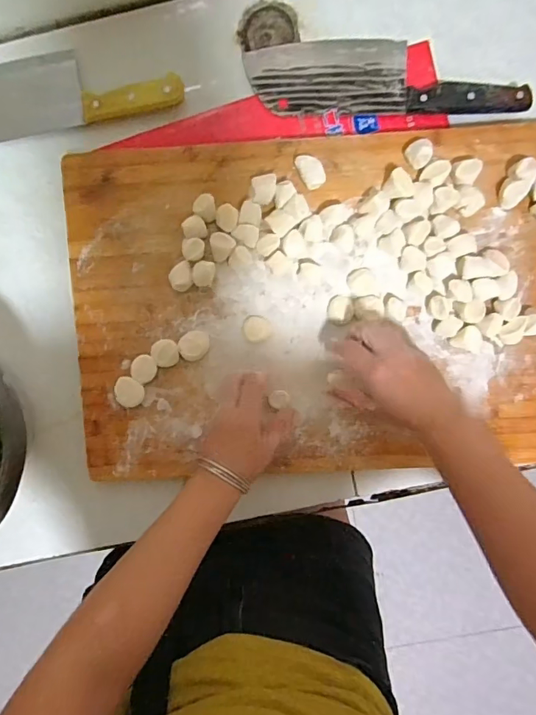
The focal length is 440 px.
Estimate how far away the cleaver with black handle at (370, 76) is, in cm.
48.1
